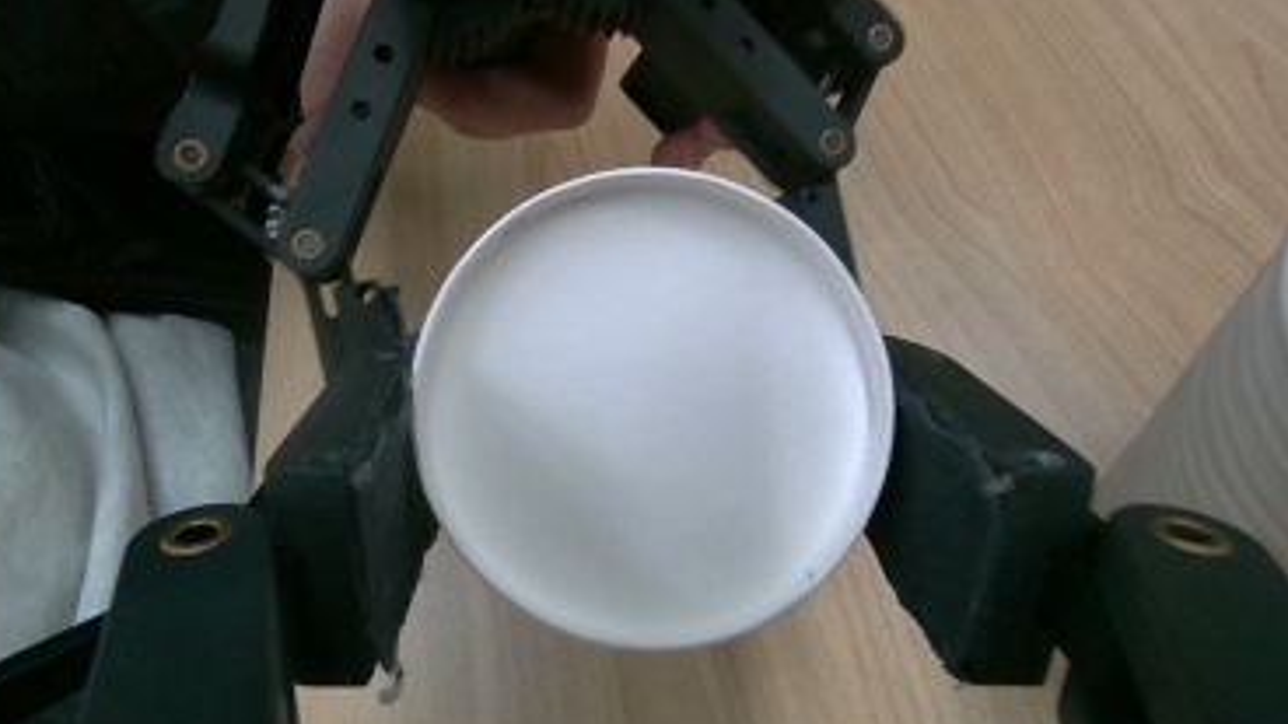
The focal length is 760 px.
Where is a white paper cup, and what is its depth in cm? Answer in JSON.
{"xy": [656, 403], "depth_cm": 8.3}
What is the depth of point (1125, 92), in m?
0.242
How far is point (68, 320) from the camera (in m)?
0.337
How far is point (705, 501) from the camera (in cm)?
8.2
